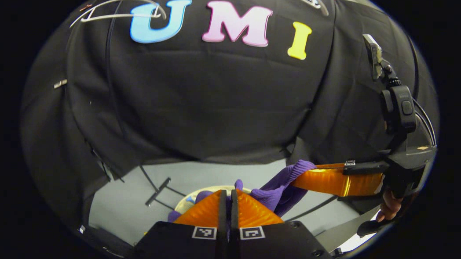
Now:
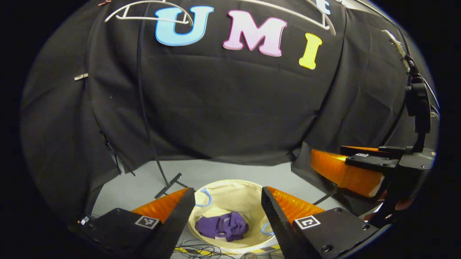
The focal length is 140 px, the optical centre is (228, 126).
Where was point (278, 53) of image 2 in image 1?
[264, 43]
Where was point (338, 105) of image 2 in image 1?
[331, 97]
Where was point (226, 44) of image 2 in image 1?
[205, 36]
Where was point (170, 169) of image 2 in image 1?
[159, 174]
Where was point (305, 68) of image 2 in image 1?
[295, 58]
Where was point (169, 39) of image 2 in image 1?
[144, 36]
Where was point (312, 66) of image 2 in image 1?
[302, 56]
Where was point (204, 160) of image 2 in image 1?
[193, 162]
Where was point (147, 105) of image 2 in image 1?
[126, 108]
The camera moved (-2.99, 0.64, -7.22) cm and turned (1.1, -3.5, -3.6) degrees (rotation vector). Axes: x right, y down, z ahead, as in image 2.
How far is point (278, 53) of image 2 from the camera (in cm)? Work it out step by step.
Same point in image 1: (264, 43)
Lens distortion: too large to triangulate
Depth by eye ~ 64.1 cm
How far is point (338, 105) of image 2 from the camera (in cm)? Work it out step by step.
Same point in image 1: (331, 97)
Lens distortion: too large to triangulate
Depth by eye ~ 80.2 cm
